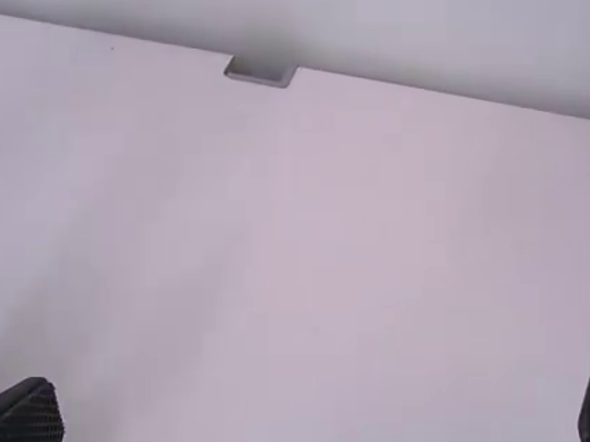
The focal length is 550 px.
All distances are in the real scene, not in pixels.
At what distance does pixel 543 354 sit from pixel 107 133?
38.3 centimetres

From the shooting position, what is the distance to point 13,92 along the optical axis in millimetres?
515

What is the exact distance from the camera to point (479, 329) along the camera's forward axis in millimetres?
350

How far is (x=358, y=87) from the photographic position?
1.584ft

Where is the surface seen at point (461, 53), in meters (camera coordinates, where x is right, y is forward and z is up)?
(0.144, 0.459, 0.145)

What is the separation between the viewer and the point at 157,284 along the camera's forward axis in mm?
387

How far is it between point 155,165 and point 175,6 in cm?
18.1

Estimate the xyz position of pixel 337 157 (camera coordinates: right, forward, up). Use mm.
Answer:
(34, 440, 52)

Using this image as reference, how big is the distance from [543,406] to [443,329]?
0.239 ft

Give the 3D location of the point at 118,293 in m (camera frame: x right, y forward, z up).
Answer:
(-0.123, 0.386, -0.050)

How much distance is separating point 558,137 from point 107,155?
374 mm

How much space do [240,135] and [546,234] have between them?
0.254 m

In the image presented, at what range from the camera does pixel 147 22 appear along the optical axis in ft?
1.828

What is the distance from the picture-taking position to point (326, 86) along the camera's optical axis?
0.487 metres

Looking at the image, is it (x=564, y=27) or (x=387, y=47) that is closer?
(x=564, y=27)

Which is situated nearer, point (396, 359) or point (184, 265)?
point (396, 359)

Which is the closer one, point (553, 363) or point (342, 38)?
point (553, 363)

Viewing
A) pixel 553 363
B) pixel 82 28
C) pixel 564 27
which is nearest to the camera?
pixel 553 363

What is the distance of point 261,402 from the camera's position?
0.336 m

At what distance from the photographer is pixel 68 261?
0.405 metres

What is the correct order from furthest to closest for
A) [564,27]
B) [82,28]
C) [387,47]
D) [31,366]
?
[82,28] → [387,47] → [564,27] → [31,366]

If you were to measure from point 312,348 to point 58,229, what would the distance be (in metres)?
0.218

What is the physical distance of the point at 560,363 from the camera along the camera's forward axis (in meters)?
0.333
